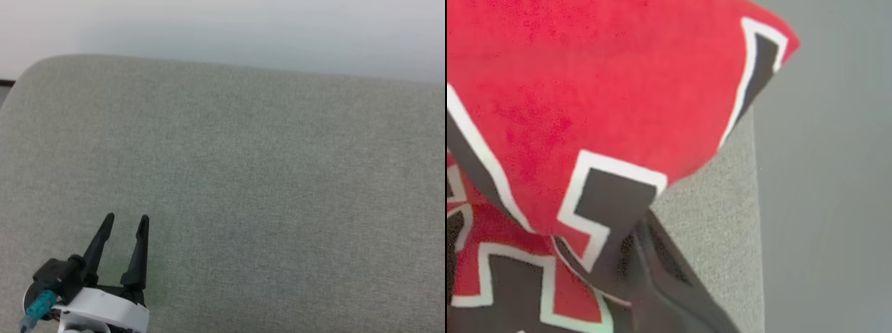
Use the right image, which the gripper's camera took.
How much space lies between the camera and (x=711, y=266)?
0.221 m

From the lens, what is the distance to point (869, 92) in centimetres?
86.3

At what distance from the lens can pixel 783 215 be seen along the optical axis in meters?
0.743

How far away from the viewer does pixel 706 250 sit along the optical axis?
0.220m

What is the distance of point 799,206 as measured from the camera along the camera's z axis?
76.2 centimetres

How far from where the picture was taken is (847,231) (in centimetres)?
82.5

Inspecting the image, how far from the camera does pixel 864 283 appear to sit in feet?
2.758
